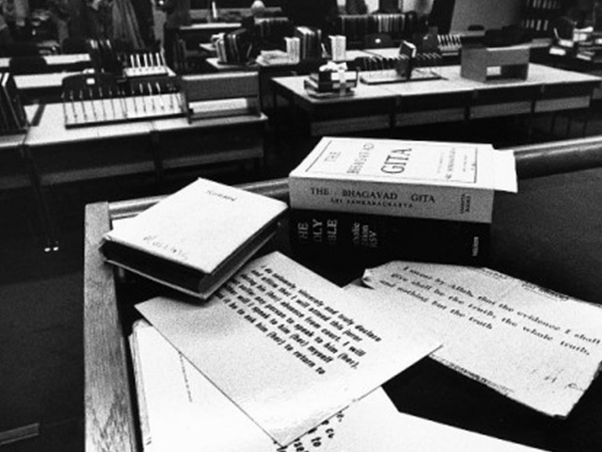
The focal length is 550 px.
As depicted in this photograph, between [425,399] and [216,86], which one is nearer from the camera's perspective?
[425,399]

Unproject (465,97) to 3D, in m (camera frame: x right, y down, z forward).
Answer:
(1.27, -0.98, 4.17)

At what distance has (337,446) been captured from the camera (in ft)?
1.65

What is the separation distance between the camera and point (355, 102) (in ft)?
12.7

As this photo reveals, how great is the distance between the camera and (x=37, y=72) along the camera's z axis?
5239 millimetres

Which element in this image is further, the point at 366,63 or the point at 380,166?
the point at 366,63

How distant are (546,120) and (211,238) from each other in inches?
227

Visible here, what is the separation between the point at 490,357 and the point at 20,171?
3.10 meters

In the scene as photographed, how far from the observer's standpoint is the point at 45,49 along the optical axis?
7.29 metres

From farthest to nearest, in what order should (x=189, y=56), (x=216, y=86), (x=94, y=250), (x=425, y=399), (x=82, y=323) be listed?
(x=189, y=56) > (x=216, y=86) > (x=82, y=323) > (x=94, y=250) > (x=425, y=399)

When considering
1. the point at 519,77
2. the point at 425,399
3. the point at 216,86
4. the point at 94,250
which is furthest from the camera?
the point at 519,77

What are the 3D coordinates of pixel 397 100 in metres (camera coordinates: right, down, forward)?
(0.70, -0.90, 3.95)

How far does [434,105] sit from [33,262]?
2.90m

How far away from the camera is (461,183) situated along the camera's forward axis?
76cm

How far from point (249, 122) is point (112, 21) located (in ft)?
16.4

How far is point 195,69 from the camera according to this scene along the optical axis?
5804mm

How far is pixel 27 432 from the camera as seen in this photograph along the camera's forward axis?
1.93 metres

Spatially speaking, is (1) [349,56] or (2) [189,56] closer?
(1) [349,56]

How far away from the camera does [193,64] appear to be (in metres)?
6.64

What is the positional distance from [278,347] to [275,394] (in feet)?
0.26

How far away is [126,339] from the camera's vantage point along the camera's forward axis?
2.32ft

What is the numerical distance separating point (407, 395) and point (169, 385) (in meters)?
0.26

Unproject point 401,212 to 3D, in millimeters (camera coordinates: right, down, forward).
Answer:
(152, -20, 812)
